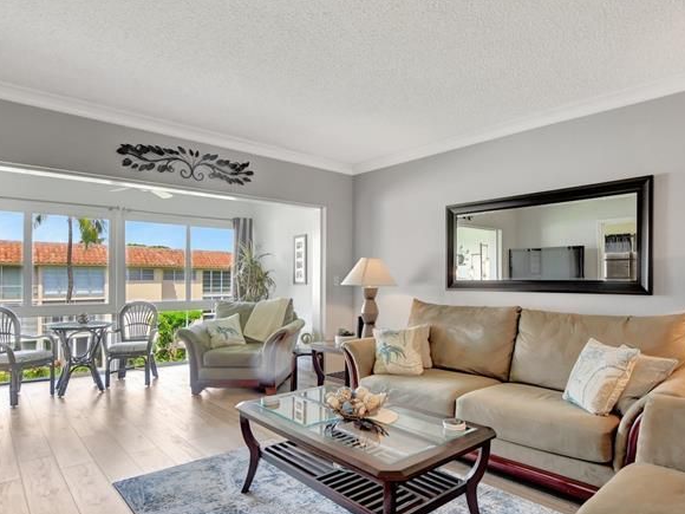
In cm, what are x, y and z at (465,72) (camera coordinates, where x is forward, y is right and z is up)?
(297, 83, 123)

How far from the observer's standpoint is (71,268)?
236 inches

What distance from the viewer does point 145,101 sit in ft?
12.0

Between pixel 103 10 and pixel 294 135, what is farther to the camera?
pixel 294 135

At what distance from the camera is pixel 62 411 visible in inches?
163

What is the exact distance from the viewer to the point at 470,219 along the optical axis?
4208 mm

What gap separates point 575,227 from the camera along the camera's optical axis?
11.4 feet

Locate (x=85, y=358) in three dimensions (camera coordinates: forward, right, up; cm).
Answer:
(491, -271, -109)

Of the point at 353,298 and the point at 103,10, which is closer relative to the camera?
the point at 103,10

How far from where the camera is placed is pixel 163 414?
157 inches

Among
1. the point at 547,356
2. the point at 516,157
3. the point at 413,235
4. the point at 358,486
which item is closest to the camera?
the point at 358,486

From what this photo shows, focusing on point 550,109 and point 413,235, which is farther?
point 413,235

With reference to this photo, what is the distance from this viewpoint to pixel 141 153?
408 centimetres

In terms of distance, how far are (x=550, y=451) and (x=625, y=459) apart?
37cm

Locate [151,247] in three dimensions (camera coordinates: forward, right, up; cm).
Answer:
(666, -273, 13)

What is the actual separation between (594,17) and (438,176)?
231 cm

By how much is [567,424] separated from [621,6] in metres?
2.18

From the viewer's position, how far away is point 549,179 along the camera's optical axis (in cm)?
364

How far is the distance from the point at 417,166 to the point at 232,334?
274cm

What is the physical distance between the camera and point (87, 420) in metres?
3.87

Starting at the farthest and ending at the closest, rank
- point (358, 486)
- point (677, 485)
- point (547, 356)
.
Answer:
point (547, 356), point (358, 486), point (677, 485)

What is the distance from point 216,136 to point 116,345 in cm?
265

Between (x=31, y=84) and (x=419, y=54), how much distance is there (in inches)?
109
